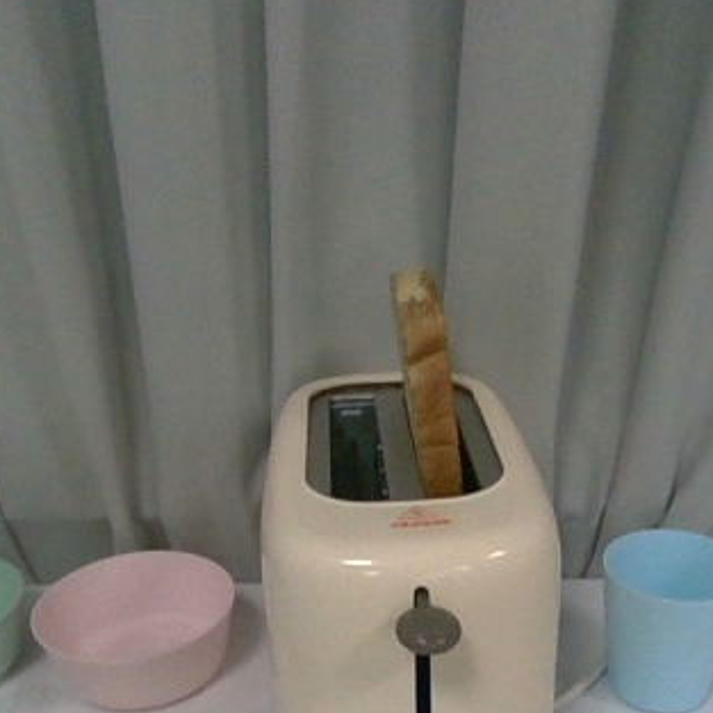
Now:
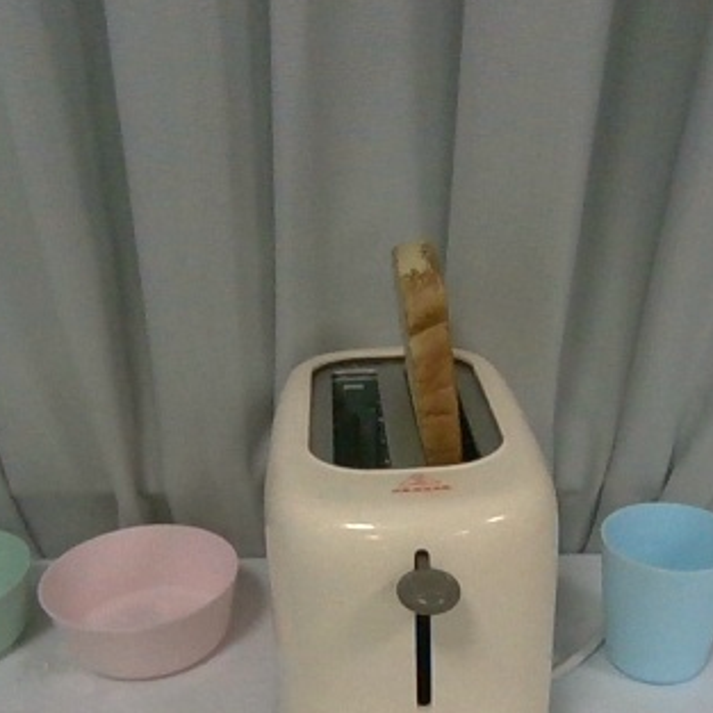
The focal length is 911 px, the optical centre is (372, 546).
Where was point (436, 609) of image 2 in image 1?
[436, 649]
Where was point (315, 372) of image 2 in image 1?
[312, 398]
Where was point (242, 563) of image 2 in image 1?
[239, 590]
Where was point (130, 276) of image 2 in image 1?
[125, 301]
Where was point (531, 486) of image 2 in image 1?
[533, 519]
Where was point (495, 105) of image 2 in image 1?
[494, 129]
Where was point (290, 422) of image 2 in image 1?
[287, 452]
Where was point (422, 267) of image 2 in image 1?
[421, 295]
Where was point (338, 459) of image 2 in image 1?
[335, 490]
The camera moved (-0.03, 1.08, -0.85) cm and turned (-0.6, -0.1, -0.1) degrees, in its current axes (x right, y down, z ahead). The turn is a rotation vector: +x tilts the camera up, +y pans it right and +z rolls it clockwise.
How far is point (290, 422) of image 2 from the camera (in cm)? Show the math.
Match in image 1: (287, 452)
Lens distortion: small
With the camera's turn undone = (287, 452) rotated by (0.6, 0.1, 0.1) degrees = (289, 442)
Shift in y = 442 - 422 = 20 px
Pixels from centre = 442 - 546 = -104 px
Depth = (focal length × move down - pixels from centre × move ahead) / shift = (911 × 1.08 - (-104) × (-0.85)) / 20 = (983.88 - 88.4) / 20 = 895.48 / 20 = 44.8 cm
